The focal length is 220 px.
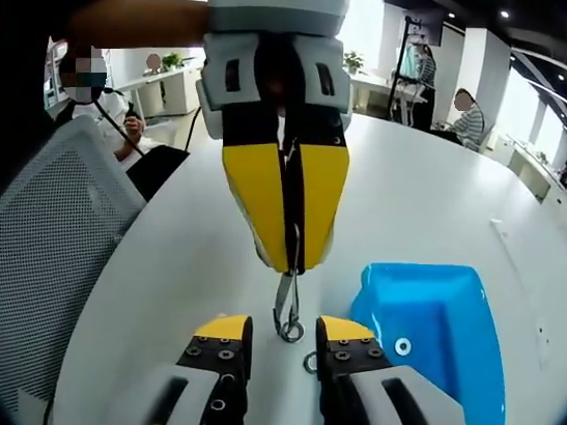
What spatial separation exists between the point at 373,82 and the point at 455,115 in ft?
7.834

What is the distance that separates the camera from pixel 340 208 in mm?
269

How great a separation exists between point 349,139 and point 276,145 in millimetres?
421

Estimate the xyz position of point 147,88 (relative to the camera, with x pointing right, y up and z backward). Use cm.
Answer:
(-212.5, 195.7, -254.4)

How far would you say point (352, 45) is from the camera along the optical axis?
2643 millimetres

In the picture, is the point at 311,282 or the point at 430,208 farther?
the point at 430,208

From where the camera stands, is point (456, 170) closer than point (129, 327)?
No

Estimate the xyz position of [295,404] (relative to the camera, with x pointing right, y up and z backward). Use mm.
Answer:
(8, -134, -109)

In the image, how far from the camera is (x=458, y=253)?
0.719ft

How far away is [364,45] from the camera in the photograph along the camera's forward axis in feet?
8.645

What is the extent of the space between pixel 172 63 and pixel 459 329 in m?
3.994

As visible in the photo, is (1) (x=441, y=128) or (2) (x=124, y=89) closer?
(1) (x=441, y=128)

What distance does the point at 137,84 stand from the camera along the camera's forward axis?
6.240 feet

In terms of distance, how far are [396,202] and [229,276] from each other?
9.66 inches

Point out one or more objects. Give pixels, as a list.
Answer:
- washer (289, 329)

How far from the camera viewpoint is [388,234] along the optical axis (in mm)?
240

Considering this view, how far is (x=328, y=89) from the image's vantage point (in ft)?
0.299

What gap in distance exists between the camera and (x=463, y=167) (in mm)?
440
